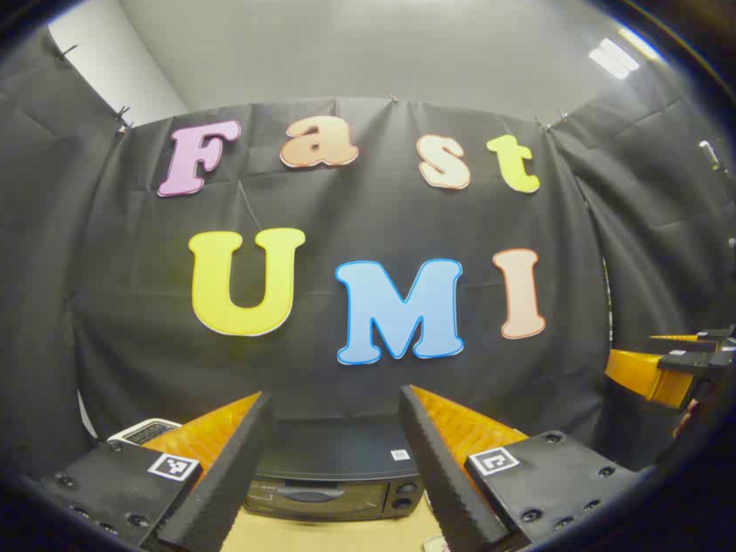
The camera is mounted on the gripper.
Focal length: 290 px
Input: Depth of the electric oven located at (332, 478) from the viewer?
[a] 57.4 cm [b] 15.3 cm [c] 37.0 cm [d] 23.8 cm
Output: c
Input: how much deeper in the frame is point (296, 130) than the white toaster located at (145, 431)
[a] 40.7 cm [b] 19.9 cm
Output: a
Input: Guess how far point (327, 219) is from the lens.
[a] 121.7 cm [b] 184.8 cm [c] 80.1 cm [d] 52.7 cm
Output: c
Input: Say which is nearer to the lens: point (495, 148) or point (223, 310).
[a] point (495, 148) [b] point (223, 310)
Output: b
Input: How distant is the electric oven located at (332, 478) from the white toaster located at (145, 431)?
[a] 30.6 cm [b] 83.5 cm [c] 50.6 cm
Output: c
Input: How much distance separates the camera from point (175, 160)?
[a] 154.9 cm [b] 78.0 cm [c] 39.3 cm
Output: b
